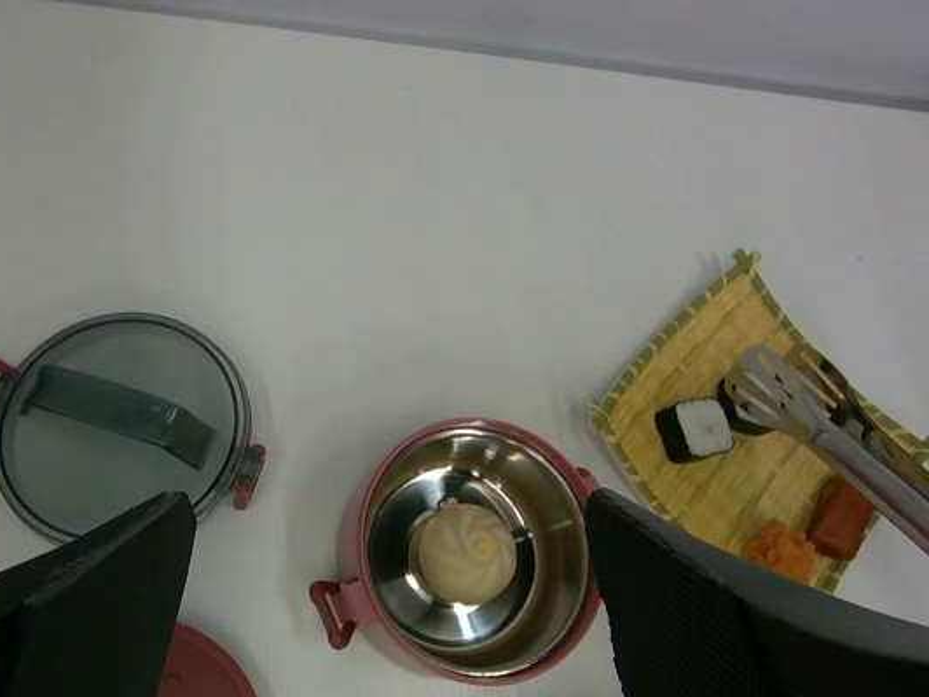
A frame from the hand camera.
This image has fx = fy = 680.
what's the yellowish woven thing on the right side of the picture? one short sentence it's a bamboo mat with a green edge.
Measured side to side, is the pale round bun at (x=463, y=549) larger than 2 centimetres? Yes
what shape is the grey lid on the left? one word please round
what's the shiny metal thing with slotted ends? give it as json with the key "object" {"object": "tongs"}
